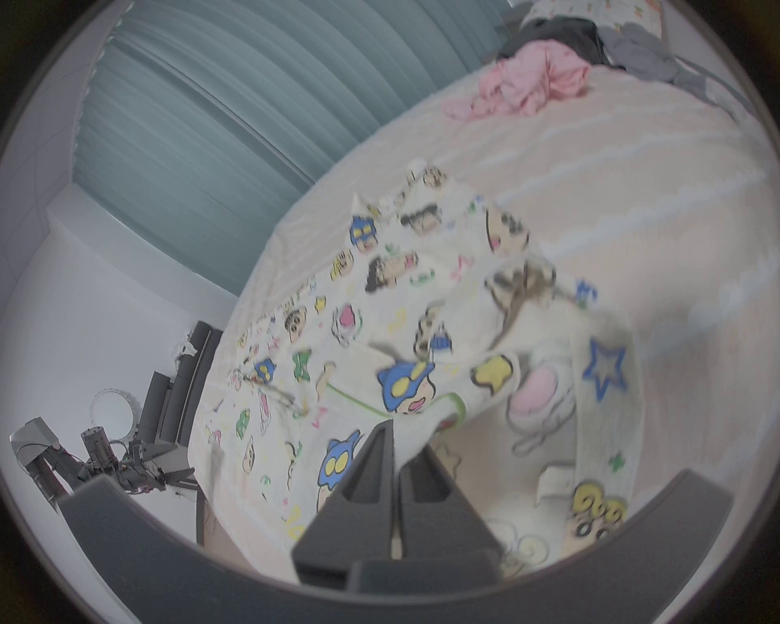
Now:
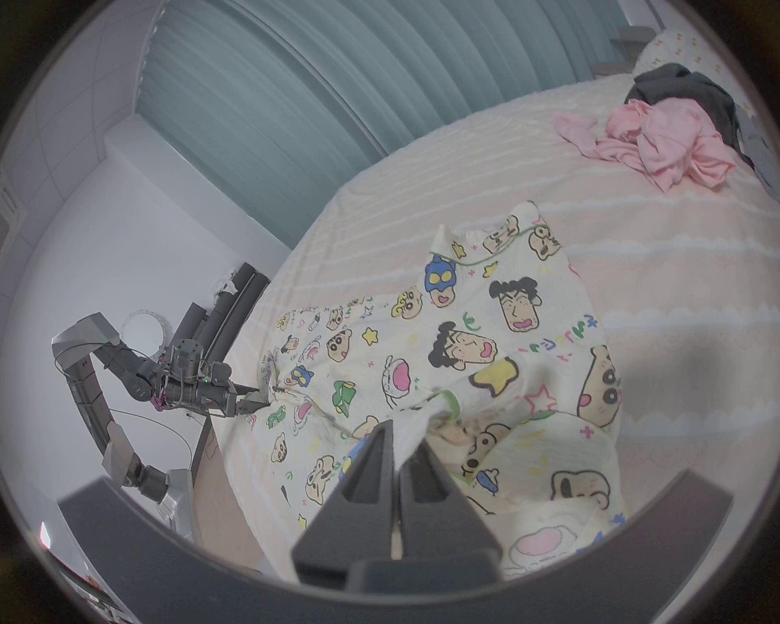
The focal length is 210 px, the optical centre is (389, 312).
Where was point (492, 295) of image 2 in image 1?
[404, 224]
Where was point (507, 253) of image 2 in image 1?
[410, 196]
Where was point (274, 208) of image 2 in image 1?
[217, 259]
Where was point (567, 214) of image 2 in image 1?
[454, 158]
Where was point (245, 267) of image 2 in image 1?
[200, 326]
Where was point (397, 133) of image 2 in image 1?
[319, 160]
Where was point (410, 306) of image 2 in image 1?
[344, 265]
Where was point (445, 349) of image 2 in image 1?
[377, 278]
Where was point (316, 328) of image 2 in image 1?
[273, 327]
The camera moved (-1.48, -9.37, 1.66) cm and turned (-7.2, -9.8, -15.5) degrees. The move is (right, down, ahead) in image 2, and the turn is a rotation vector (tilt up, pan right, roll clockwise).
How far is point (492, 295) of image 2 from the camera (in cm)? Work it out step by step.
Same point in image 1: (404, 224)
Lens distortion: small
Without the rotation = (404, 224) rotated by (7.2, 9.8, 15.5) degrees = (472, 200)
Disparity in y = 200 - 295 = -95 px
Pixels from centre = 200 - 312 = -112 px
Depth = (focal length · move down - pixels from centre · move ahead) / disparity = (210 · (-9.37) - (-112) · 1.66) / (-95) = (-1967.7 - (-185.92)) / (-95) = -1781.78 / (-95) = 18.8 cm
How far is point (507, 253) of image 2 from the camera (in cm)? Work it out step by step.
Same point in image 1: (410, 196)
Lens distortion: too large to triangulate
Estimated depth ≈ 19.3 cm
